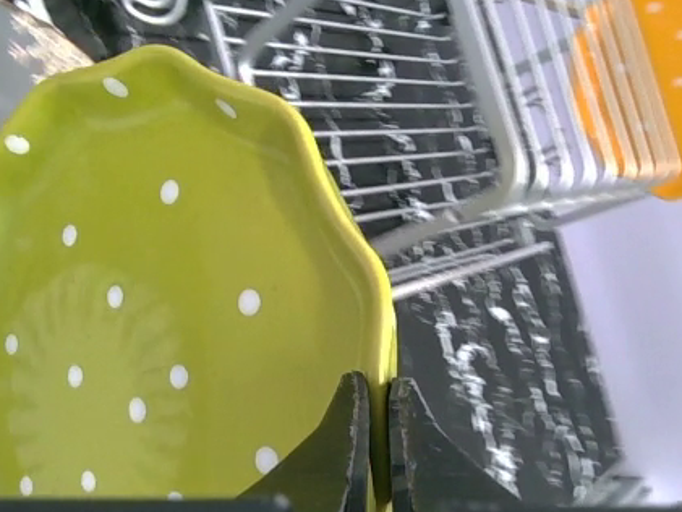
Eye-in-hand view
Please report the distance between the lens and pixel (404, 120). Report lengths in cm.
64.0
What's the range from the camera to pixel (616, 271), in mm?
770
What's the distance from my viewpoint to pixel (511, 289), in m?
0.691
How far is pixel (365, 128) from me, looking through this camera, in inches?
23.5
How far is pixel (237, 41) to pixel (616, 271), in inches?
22.0
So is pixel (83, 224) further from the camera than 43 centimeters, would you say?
No
